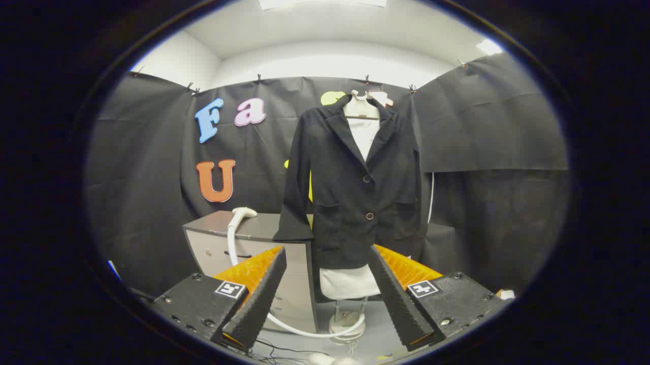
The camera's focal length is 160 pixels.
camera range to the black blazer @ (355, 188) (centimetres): 50
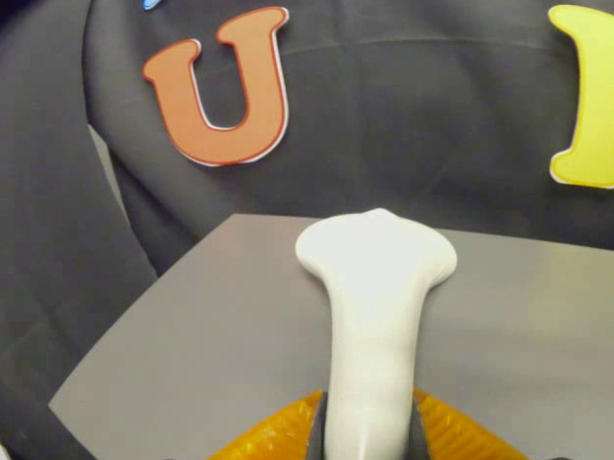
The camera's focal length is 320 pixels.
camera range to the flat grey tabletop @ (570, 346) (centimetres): 10
